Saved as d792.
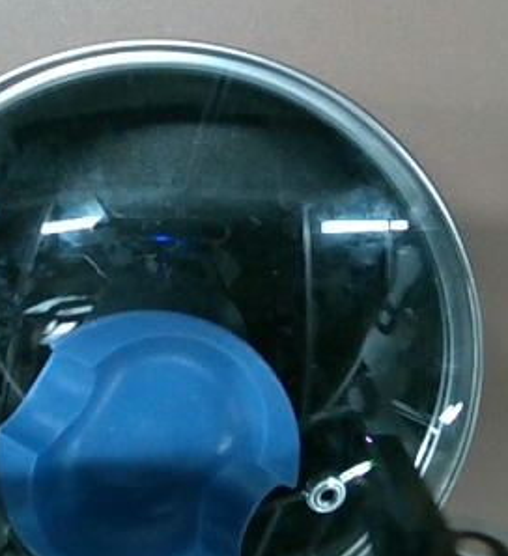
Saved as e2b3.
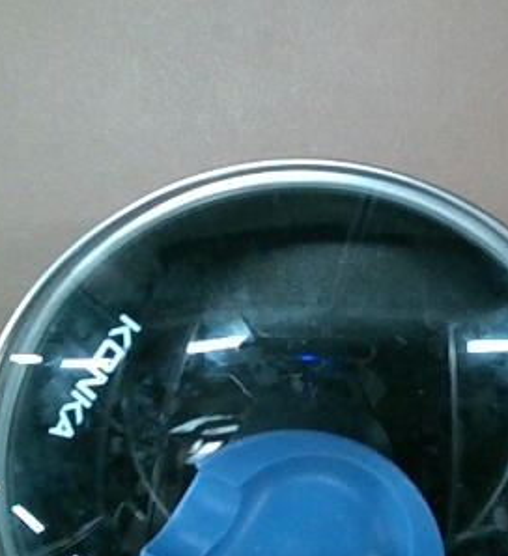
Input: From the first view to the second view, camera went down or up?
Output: Up.
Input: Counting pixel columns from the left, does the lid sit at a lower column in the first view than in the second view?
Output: Yes.
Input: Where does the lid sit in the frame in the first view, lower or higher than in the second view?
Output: Higher.
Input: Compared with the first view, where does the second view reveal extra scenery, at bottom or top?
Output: Top.
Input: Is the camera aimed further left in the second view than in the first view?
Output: Yes.
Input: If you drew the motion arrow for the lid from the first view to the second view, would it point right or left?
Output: Right.
